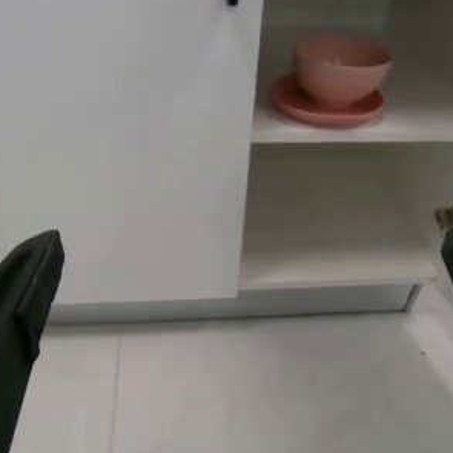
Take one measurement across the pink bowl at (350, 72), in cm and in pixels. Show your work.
Actual size ≈ 12.8 cm
Edge pixels: (295, 72), (386, 72)
Size in the image = 386 - 295 = 91 px
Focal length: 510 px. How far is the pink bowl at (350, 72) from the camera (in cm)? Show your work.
Distance = focal length * actual size / size in the image = 510 * 12.8 / 91 = 71.7 cm
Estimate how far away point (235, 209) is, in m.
0.763
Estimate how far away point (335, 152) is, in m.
1.145
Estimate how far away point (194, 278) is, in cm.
84.1
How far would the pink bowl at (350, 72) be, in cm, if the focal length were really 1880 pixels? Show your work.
Distance = focal length * actual size / size in the image = 1880 * 12.8 / 91 = 264.4 cm
